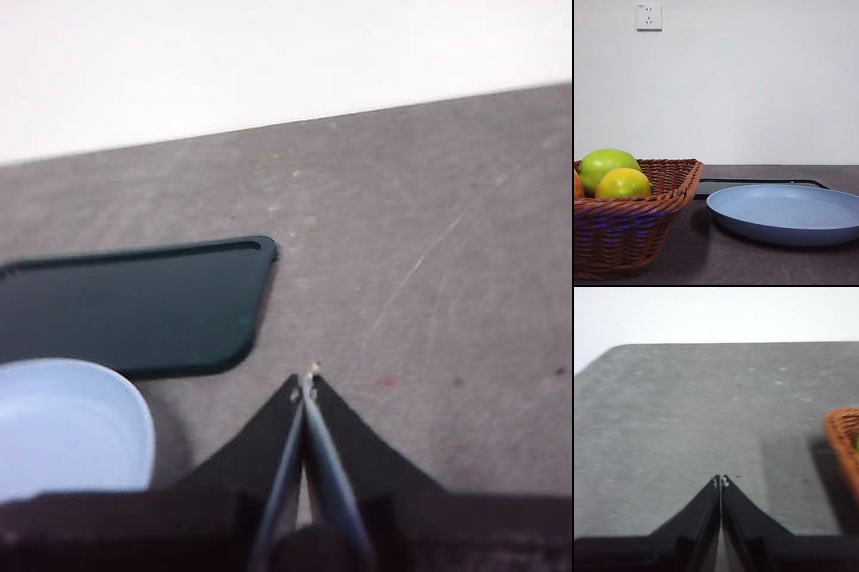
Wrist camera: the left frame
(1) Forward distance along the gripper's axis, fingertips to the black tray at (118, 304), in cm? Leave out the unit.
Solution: 27.4
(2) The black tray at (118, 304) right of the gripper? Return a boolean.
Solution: False
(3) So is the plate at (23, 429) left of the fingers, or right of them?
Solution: left
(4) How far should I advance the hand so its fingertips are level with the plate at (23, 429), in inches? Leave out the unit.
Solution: 6.5
